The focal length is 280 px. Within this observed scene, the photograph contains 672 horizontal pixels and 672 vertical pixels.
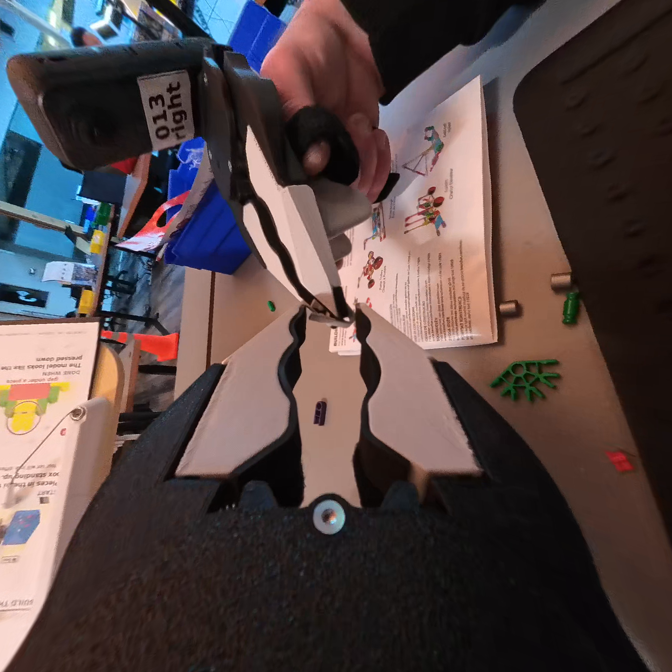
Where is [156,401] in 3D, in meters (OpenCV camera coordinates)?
(-2.141, 0.788, 3.366)

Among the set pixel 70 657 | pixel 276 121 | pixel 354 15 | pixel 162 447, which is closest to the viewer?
pixel 70 657

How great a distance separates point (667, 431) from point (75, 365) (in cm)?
41.6

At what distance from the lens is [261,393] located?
82mm

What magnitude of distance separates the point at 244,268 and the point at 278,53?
0.329 metres

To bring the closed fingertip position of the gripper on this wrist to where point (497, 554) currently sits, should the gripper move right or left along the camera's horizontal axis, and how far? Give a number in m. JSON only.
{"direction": "right", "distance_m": 0.026}

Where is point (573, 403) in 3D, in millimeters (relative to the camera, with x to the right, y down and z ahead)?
(129, 37, 153)

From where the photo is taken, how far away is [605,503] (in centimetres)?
13.9

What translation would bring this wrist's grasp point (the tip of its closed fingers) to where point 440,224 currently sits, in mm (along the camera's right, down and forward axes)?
(76, -66, 54)

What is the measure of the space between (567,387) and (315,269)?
15.2cm

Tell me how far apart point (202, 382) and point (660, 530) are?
0.204m

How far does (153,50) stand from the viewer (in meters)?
0.148

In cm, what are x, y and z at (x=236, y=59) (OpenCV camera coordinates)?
(-4.8, -13.3, 13.6)

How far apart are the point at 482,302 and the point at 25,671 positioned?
0.683ft

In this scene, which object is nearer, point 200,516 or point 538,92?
point 200,516

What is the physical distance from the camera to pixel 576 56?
162mm

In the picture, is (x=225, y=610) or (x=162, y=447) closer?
(x=225, y=610)

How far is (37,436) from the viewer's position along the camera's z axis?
252mm

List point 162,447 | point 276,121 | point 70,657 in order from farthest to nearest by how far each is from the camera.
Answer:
point 276,121 > point 162,447 > point 70,657

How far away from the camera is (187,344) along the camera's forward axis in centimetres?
59.2

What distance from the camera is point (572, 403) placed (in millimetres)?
154

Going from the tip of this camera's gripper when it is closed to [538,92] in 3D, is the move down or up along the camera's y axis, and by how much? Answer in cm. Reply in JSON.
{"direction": "up", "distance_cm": 13.6}

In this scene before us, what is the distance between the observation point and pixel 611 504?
0.138 m

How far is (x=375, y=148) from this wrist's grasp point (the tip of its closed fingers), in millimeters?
116

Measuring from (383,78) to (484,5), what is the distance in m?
0.076

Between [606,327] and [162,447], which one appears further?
[606,327]

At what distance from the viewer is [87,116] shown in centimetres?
13.7
